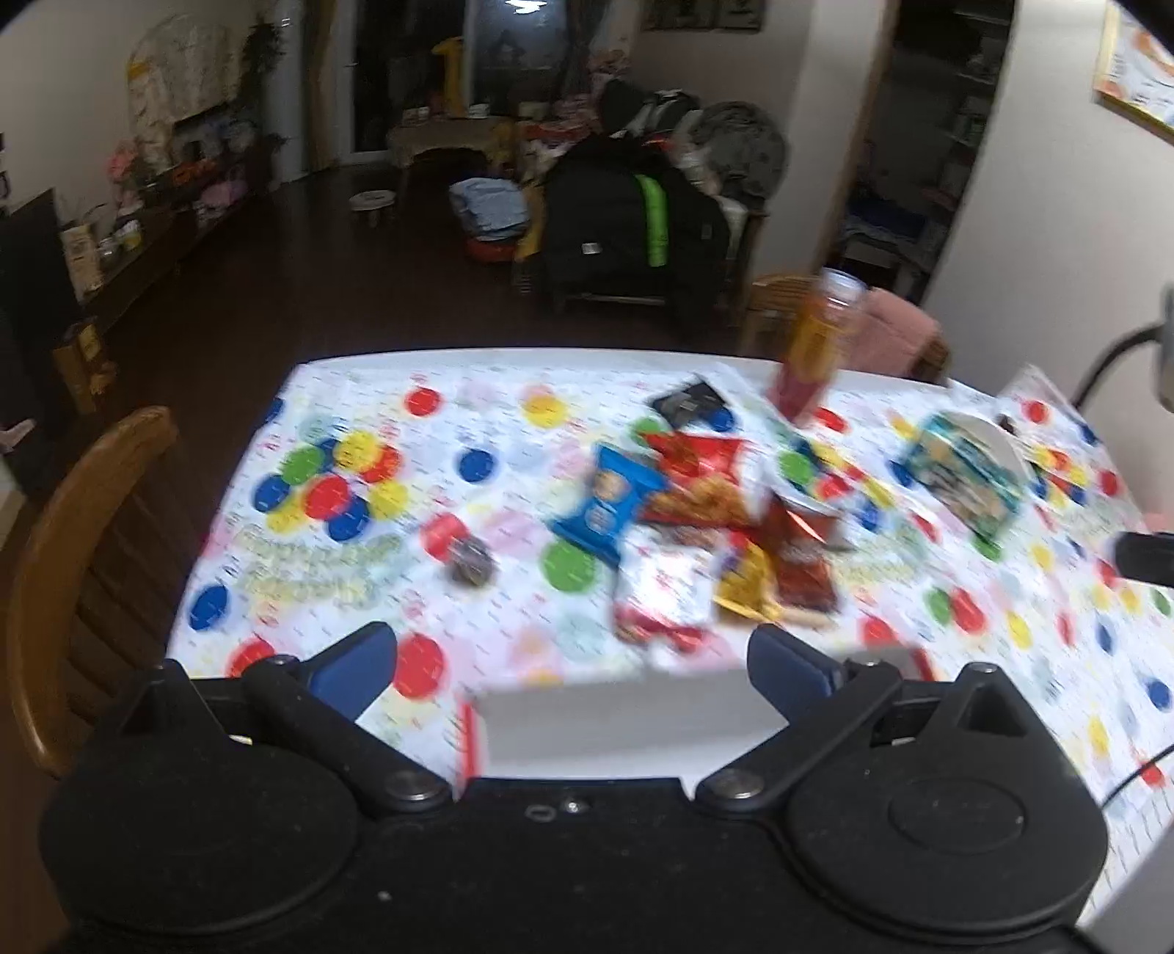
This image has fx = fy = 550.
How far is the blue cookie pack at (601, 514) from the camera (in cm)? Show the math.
Real span ≈ 8.4 cm
Opposite edges: (582, 548), (635, 460)
Span in the image = √((635 - 582)² + (548 - 460)²) = 103 px
Distance from the camera = focal length × real span / span in the image = 550 × 8.4 / 103 = 44.9 cm
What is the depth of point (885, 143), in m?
3.09
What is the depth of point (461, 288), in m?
2.20
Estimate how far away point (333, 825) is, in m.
0.05
